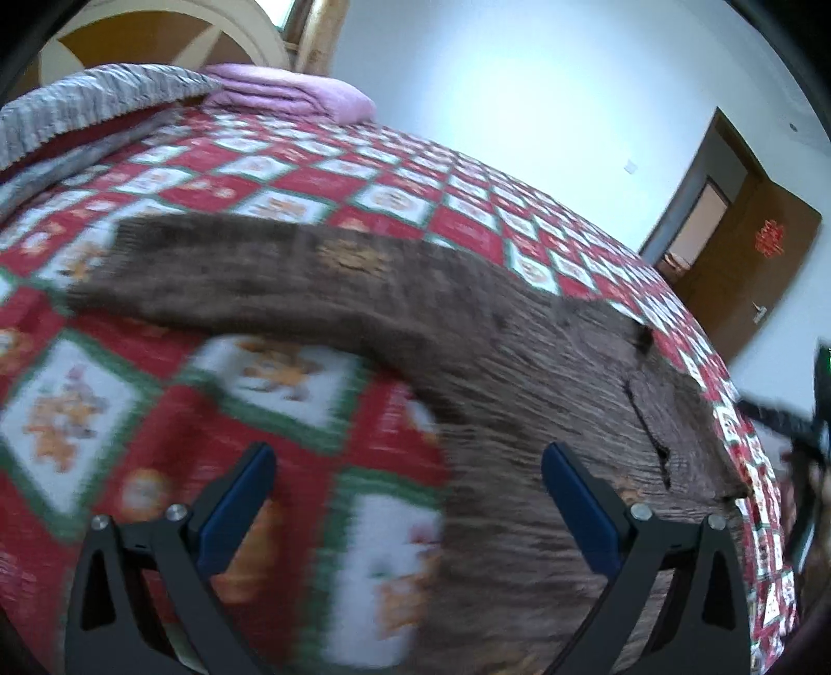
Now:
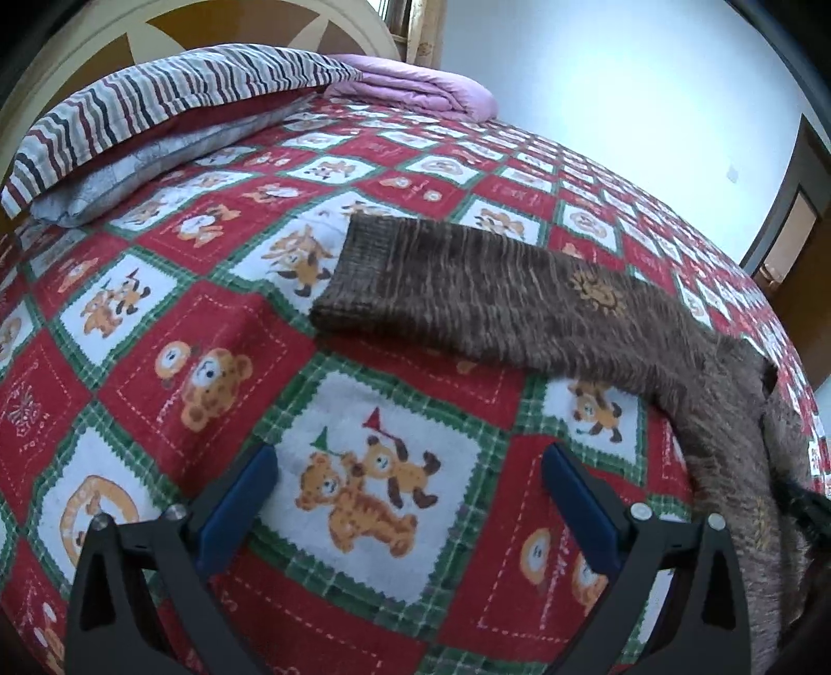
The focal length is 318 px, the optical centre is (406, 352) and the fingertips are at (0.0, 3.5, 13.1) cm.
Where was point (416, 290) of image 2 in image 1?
[143, 274]
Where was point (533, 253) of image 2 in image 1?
[277, 228]
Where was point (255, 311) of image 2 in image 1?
[36, 302]
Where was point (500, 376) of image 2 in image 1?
[179, 336]
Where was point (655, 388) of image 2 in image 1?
[370, 342]
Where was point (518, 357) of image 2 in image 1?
[200, 318]
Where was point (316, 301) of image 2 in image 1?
[70, 290]
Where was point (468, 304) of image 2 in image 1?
[180, 278]
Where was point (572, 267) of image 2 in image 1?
[334, 237]
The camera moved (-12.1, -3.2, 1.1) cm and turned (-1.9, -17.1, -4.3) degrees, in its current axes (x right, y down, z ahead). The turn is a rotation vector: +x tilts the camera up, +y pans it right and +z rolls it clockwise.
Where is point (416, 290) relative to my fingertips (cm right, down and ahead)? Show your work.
In image 1: (143, 274)
Lens distortion: too large to triangulate
Estimated depth ≈ 17.5 cm
Right of the camera = (x - centre x) × depth / focal length = (416 - 406) × 17.5 / 318 = 0.6 cm
Down from the camera = (y - centre y) × depth / focal length = (290 - 352) × 17.5 / 318 = -3.4 cm
Offset = (right, down, depth) - fingertips = (0.6, -3.4, 17.5) - (0.0, 3.5, 13.1) = (0.6, -6.9, 4.4) cm
Between the fingers? no
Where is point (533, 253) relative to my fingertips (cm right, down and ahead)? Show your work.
In image 1: (277, 228)
Lens distortion: too large to triangulate
Estimated depth ≈ 22.4 cm
Right of the camera ≈ 9.8 cm
Down from the camera ≈ -7.7 cm
Offset = (right, down, depth) - fingertips = (9.8, -7.7, 22.4) - (0.0, 3.5, 13.1) = (9.8, -11.2, 9.3) cm
Between the fingers? no
